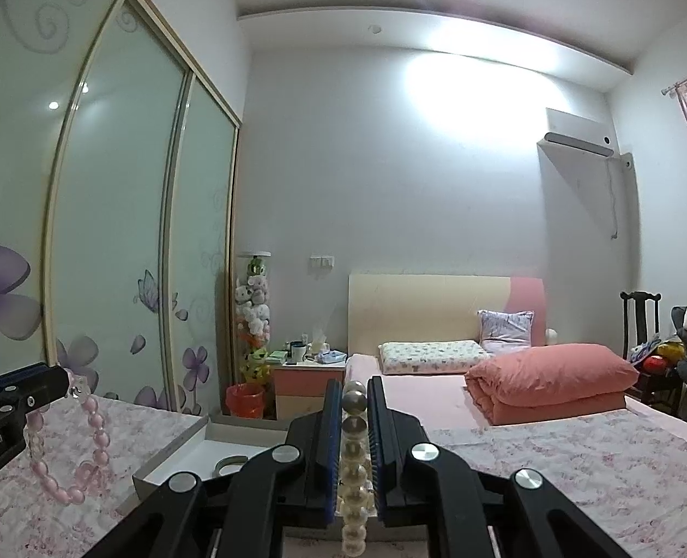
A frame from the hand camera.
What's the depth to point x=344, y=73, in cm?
248.7 cm
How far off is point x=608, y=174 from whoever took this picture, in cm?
233.0 cm
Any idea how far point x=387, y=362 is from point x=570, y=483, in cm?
162.6 cm
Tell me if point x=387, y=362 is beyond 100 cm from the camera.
yes
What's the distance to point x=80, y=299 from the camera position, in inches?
38.2 in
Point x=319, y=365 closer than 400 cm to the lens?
yes
